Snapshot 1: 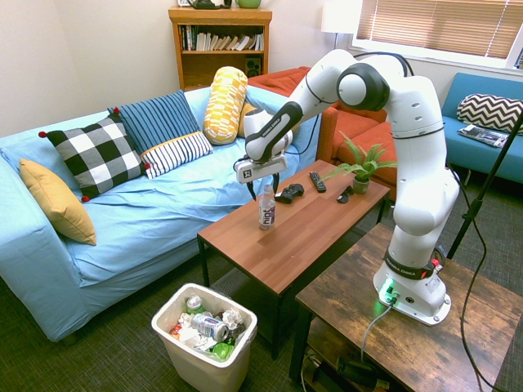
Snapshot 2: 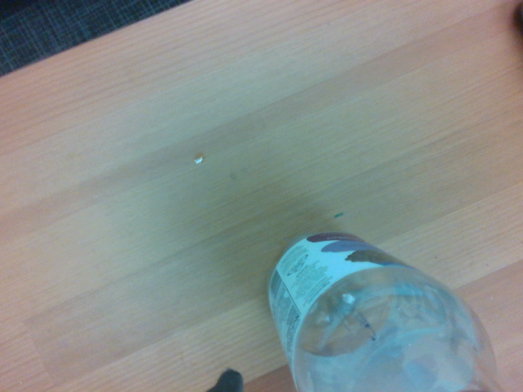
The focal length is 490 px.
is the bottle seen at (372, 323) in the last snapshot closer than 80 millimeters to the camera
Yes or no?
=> No
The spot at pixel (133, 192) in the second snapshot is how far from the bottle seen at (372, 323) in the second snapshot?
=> 157 millimeters
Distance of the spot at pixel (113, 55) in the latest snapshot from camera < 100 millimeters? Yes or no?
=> No
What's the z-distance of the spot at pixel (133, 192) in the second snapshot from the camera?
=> 271 millimeters
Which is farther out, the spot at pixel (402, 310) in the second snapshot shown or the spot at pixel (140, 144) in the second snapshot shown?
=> The spot at pixel (140, 144) in the second snapshot shown
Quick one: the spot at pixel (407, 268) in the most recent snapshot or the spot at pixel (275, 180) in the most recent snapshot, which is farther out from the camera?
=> The spot at pixel (275, 180) in the most recent snapshot
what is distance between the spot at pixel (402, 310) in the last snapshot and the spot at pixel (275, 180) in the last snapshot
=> 129 millimeters
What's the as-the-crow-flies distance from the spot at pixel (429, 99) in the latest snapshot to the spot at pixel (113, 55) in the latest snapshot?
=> 177 millimeters
